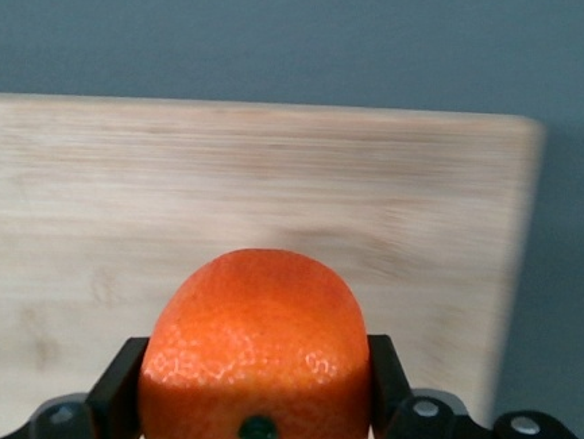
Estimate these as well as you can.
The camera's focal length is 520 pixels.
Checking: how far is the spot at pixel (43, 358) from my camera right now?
25.0 centimeters

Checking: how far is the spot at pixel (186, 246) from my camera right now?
22.6 centimeters

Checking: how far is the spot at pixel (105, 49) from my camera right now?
20.6 centimeters

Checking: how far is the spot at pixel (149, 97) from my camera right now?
21.2 centimeters

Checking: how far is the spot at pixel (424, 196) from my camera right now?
21.6 centimeters

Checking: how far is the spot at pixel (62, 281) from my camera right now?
23.4 centimeters

